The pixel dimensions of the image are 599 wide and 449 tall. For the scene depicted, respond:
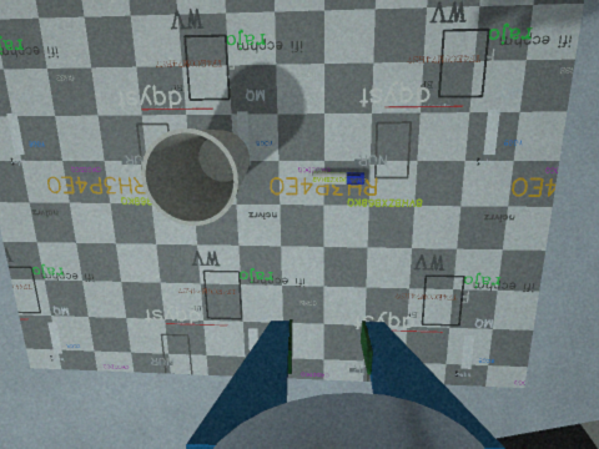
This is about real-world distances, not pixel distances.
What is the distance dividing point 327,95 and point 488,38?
13.0 cm

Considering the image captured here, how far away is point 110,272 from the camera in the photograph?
1.427 ft

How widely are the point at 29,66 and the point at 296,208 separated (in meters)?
0.26

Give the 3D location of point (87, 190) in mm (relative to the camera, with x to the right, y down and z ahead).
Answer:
(-192, -31, 412)

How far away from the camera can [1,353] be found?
474mm

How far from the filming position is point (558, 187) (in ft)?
1.24

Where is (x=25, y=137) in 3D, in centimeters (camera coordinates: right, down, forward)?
(-24.3, -7.7, 40.3)

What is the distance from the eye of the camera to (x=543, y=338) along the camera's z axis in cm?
41.7

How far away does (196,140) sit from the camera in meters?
0.36

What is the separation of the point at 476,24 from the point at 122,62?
28.4cm

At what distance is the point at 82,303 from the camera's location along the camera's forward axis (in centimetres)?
44.8

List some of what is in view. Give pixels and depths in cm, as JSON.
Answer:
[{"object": "cup", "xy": [194, 173], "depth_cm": 37.7}, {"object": "battery", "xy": [338, 177], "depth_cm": 37.9}]

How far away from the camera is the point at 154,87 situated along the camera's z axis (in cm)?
38.0

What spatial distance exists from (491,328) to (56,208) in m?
0.42

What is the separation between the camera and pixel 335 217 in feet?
1.31
